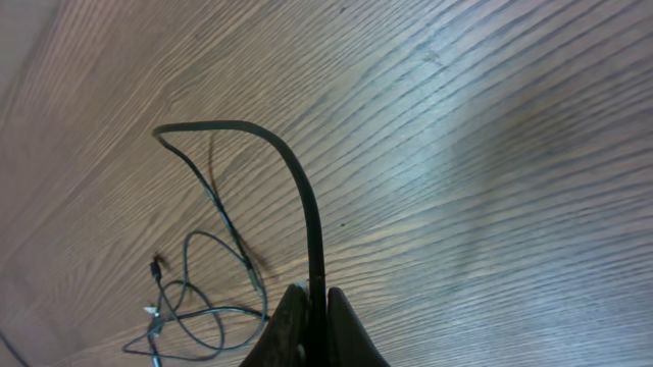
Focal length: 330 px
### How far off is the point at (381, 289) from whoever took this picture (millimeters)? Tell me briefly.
It's 303mm away.

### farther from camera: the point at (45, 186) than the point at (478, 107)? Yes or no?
Yes

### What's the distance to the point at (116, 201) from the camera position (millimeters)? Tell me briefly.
The camera is 423mm from the point at (116, 201).

